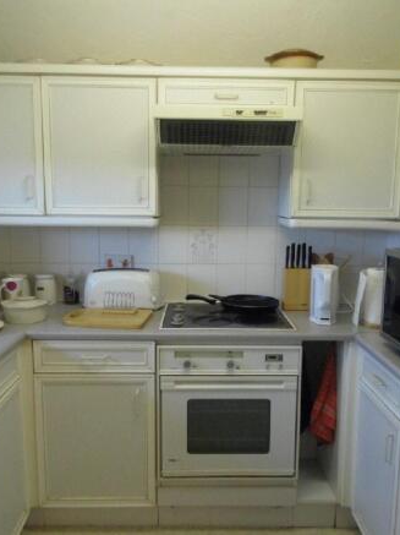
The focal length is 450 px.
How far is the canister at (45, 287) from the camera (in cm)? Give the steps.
Edges: (50, 273), (50, 304)
Actual size ≈ 15.8 cm
Size in pixels = 304 − 273 = 31 px
Depth = focal length × actual size / size in pixels = 450 × 15.8 / 31 = 229.4 cm
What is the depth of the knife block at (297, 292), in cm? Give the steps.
Edges: (297, 268), (295, 310)
Actual size ≈ 21.1 cm
Size in pixels = √((297 − 295)² + (310 − 268)²) = 42 px
Depth = focal length × actual size / size in pixels = 450 × 21.1 / 42 = 226.1 cm
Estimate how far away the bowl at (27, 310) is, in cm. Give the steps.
Edges: (2, 313), (48, 308)
Actual size ≈ 20.8 cm
Size in pixels = √((48 − 2)² + (313 − 308)²) = 46 px
Depth = focal length × actual size / size in pixels = 450 × 20.8 / 46 = 203.5 cm
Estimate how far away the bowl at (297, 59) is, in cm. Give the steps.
Edges: (264, 58), (323, 58)
Actual size ≈ 27.3 cm
Size in pixels = 323 − 264 = 59 px
Depth = focal length × actual size / size in pixels = 450 × 27.3 / 59 = 208.2 cm
